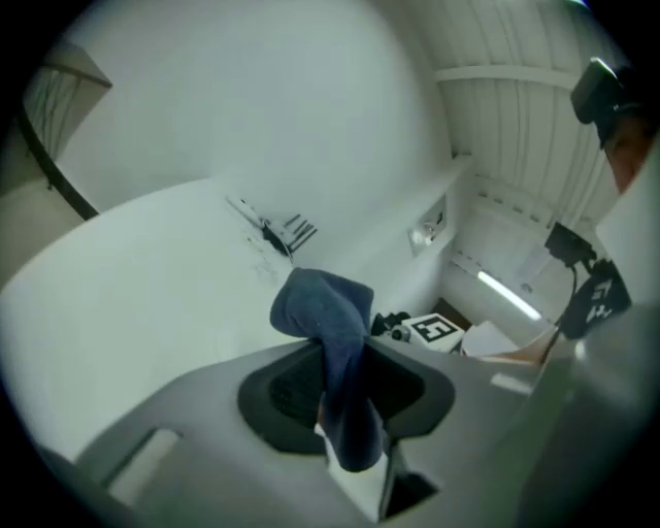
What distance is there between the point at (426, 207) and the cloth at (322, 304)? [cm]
142.0

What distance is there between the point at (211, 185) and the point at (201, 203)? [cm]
26.6

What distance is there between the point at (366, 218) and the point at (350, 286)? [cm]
114.8

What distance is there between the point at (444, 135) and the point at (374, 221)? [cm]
114.2

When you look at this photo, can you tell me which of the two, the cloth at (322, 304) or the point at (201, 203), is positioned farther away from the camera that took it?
point at (201, 203)

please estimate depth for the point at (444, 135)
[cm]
104.1

